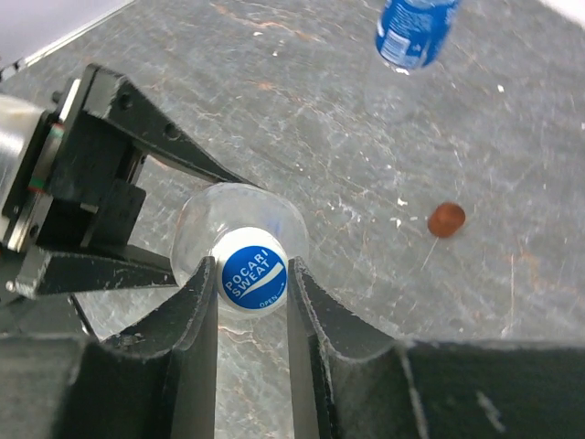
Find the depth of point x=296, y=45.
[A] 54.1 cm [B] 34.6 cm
A
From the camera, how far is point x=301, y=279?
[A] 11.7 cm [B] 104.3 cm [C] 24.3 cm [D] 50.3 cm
A
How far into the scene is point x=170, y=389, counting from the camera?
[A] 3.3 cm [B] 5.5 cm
B
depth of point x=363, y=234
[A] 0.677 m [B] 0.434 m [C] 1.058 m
B
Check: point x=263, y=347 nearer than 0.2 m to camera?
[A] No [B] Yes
A
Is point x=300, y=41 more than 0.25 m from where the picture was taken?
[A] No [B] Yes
B
